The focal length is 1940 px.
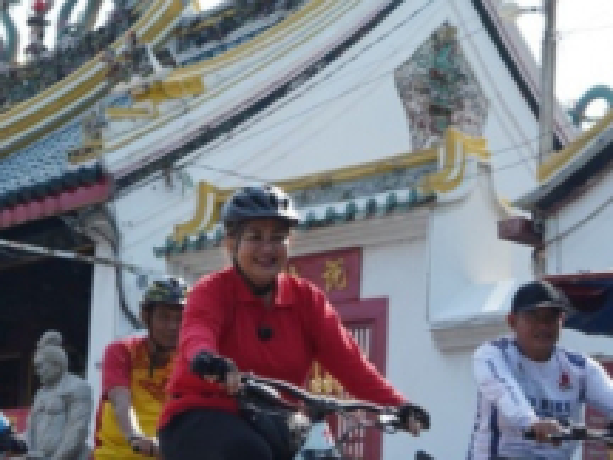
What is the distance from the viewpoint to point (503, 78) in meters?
21.5

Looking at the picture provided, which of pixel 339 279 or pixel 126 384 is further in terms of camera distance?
pixel 339 279

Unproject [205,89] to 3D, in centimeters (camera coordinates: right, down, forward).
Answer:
(-97, -135, 1871)

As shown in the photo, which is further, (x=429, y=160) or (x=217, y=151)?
(x=217, y=151)

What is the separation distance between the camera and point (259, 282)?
6.10 m

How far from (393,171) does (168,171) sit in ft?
10.8

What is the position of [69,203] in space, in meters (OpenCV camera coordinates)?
(-2.15, -0.25, 17.59)

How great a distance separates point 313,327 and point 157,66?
14.7m

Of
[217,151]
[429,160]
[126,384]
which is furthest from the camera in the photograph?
[217,151]

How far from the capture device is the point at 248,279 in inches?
240

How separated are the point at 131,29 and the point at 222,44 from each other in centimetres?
120

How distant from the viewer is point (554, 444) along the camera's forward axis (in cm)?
763

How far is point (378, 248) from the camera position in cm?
1535

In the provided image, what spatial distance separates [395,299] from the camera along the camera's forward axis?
15.1 m

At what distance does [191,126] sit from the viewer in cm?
1829

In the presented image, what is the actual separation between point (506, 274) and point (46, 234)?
541 centimetres

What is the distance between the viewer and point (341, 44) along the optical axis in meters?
19.9

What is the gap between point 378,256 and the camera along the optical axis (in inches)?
604

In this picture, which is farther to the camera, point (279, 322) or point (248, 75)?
point (248, 75)

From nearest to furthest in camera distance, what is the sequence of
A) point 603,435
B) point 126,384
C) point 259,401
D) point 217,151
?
point 259,401 → point 603,435 → point 126,384 → point 217,151

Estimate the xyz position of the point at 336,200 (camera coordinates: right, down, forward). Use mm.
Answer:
(241, -241, 15908)

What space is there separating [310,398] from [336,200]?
34.0 feet

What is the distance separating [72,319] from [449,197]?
7335 millimetres
